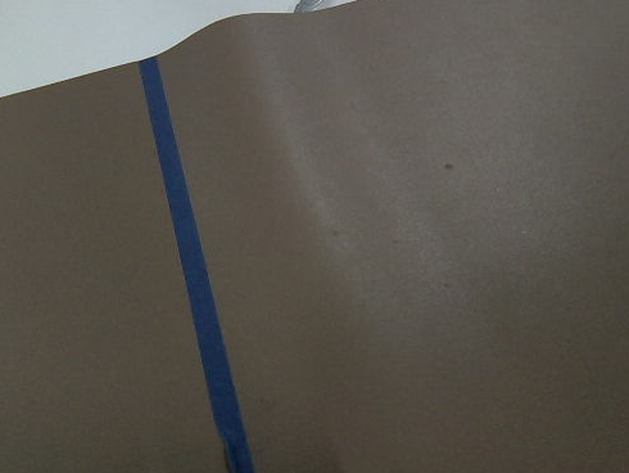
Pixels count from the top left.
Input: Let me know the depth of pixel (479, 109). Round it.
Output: Maybe 11 inches.
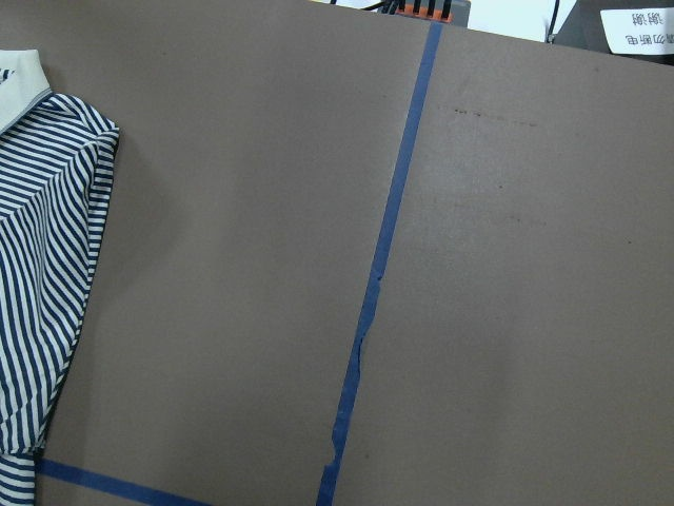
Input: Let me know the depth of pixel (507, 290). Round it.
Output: Maybe 14 inches.
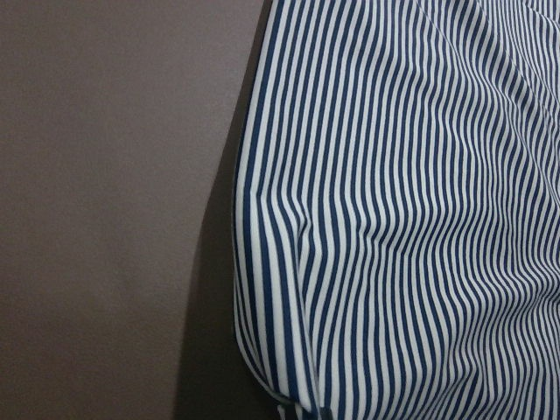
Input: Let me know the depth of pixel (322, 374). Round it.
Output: Maybe 7 inches.
